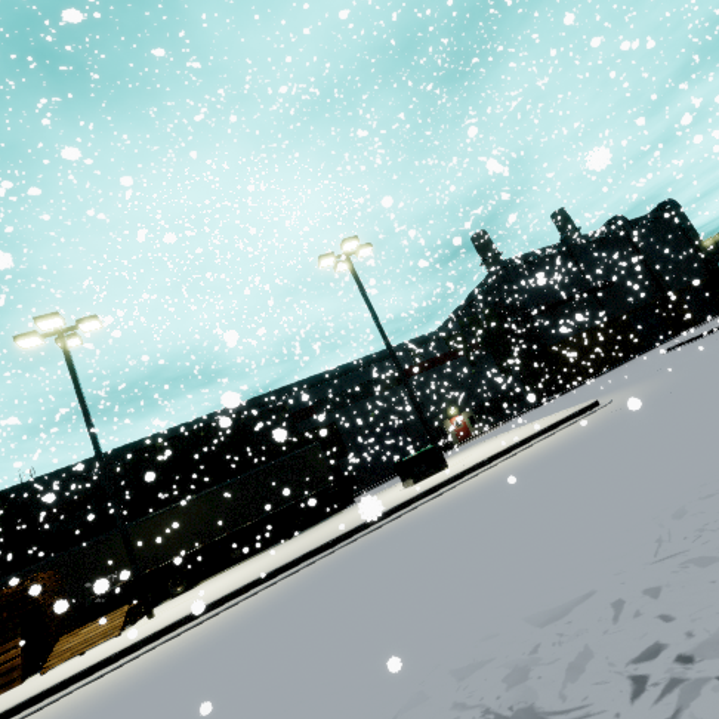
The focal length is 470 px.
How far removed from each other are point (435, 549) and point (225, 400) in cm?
400

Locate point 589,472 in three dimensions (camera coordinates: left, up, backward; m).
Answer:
(-3.36, -1.65, -6.61)

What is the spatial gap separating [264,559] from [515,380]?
36676 mm

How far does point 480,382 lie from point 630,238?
29402 mm

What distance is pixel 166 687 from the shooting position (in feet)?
21.6

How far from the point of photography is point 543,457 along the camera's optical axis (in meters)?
10.3

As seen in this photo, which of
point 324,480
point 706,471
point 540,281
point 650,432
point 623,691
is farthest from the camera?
point 324,480

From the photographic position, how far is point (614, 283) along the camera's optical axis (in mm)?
53458

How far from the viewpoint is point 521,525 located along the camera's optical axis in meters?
5.62

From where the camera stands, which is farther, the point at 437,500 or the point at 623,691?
the point at 437,500

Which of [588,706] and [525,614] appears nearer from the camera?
[588,706]

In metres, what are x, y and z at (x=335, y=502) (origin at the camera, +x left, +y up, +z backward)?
(1.31, -8.54, -28.77)

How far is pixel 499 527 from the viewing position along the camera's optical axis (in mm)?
6111

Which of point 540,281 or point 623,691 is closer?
point 623,691

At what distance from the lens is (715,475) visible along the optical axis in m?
3.98

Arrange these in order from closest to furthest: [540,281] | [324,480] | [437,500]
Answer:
[540,281]
[437,500]
[324,480]

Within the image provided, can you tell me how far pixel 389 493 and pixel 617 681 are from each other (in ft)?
58.8

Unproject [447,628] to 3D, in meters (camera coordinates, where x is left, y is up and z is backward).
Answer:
(-0.71, -2.12, -3.73)

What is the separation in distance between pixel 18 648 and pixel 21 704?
569 cm

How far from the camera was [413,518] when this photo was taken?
428 inches

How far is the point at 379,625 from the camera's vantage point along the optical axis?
4.63 m

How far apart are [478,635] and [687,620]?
149cm

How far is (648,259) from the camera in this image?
54.7 metres
